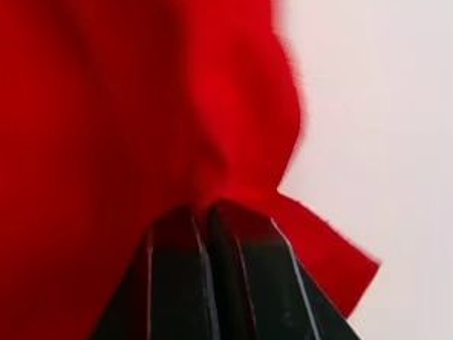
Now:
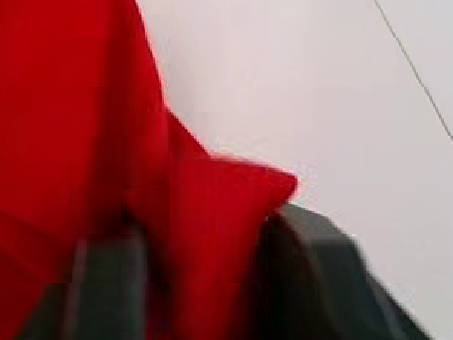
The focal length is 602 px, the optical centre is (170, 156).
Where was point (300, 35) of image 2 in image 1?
out of view
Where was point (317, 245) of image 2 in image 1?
on the gripper
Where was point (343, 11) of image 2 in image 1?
out of view
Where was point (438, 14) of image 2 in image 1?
out of view
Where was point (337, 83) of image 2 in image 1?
out of view
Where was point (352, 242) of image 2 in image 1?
on the gripper
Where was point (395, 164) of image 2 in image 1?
out of view
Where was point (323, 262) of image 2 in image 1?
on the gripper
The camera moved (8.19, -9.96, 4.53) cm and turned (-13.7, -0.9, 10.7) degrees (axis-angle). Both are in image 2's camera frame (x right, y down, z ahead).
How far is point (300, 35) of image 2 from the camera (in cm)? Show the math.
Same point in image 1: out of view, so can't triangulate
Depth ≈ 14.5 cm
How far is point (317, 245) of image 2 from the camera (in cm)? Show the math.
Same point in image 1: it moves with the camera, so can't triangulate
Depth ≈ 6.9 cm
